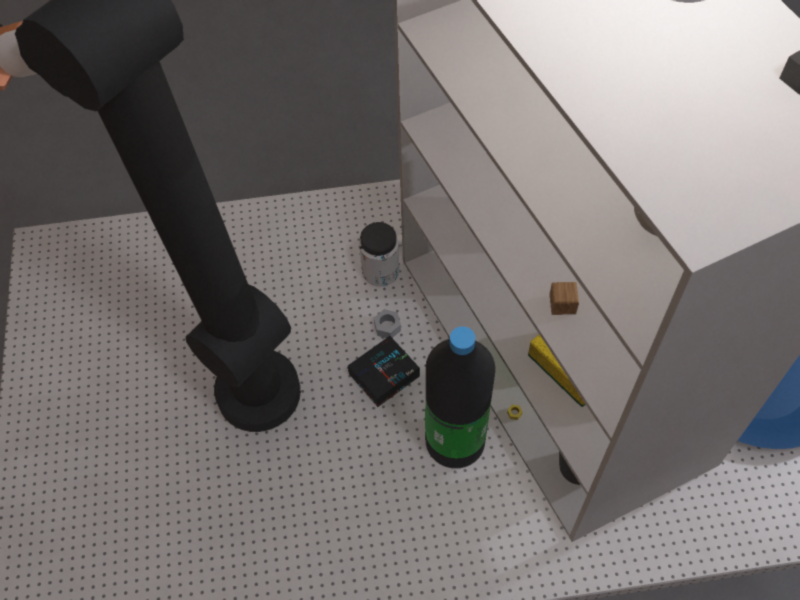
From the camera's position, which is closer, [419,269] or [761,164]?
[761,164]

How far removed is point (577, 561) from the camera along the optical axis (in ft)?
4.230

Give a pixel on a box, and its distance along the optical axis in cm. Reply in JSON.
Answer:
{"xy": [383, 371], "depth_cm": 141.3}

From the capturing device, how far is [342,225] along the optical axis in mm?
1591

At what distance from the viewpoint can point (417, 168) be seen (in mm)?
1350

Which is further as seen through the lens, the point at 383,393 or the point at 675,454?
the point at 383,393

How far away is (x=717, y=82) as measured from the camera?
0.819 m

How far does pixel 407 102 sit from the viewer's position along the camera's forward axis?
122.6cm

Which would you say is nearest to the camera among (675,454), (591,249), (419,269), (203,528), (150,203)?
(591,249)

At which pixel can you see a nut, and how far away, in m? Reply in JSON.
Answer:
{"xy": [387, 317], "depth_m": 1.484}

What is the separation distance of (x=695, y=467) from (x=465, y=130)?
0.554 metres

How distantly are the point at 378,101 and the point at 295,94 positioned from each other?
0.829ft

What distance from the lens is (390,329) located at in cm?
146.1

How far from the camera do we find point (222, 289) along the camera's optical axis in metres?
1.132

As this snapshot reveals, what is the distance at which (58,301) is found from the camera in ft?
5.002

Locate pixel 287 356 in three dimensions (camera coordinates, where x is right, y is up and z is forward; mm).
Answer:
(-174, -88, 1463)

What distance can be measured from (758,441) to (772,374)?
0.308 m

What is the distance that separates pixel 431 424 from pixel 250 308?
0.952 feet

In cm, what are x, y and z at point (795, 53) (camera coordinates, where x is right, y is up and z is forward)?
(33.5, 20.9, 79.9)
